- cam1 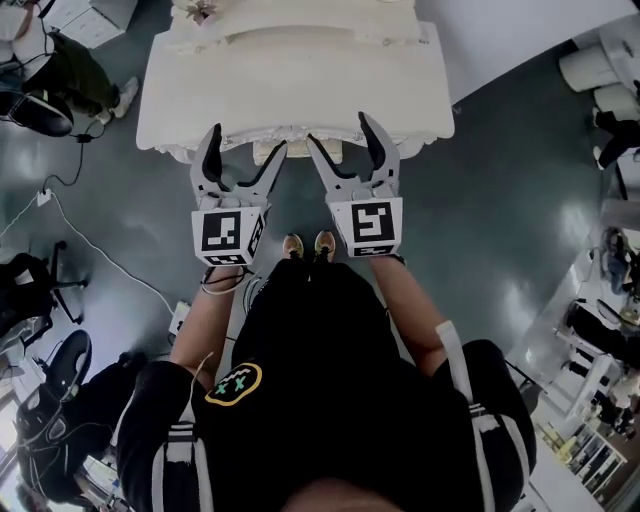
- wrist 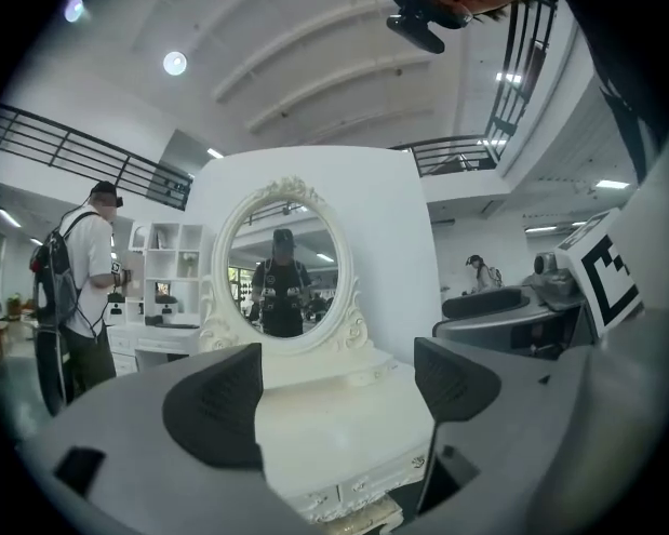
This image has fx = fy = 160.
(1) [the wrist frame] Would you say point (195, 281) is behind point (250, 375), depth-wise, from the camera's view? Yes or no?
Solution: yes
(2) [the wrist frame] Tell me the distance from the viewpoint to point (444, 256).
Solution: About 10.3 ft.
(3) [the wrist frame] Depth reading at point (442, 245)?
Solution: About 10.4 ft from the camera.
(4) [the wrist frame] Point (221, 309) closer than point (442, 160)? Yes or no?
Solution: yes
